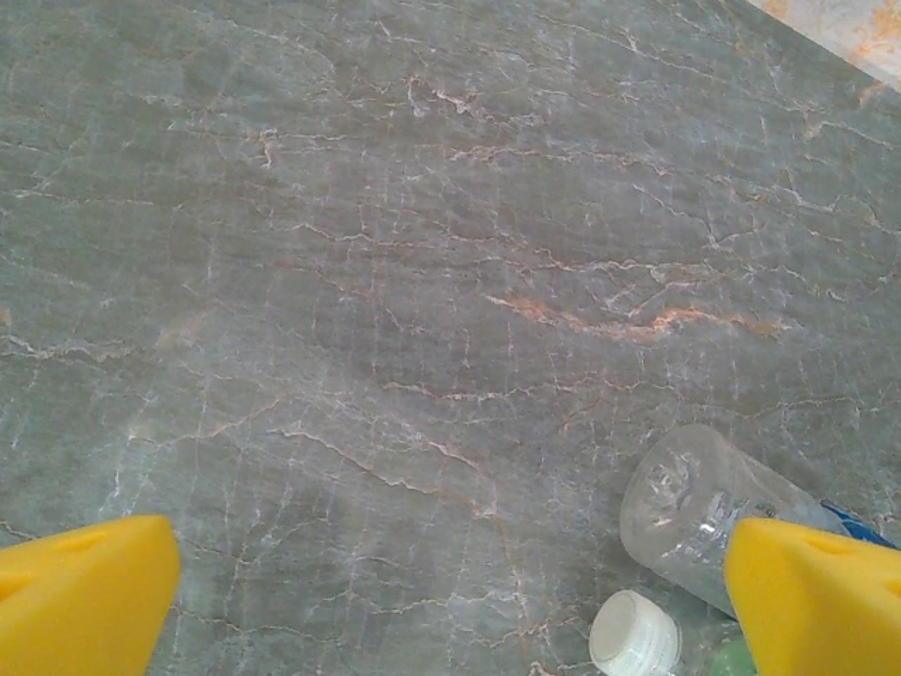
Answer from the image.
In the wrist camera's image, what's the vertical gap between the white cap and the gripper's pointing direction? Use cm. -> Down by 11.6 centimetres.
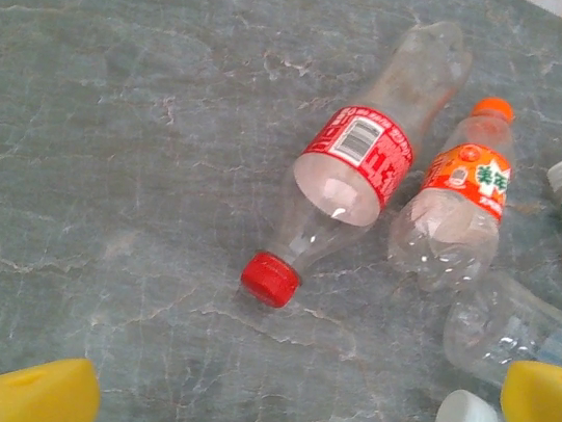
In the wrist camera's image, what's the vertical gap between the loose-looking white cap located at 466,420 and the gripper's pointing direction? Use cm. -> Down by 11.2 centimetres.
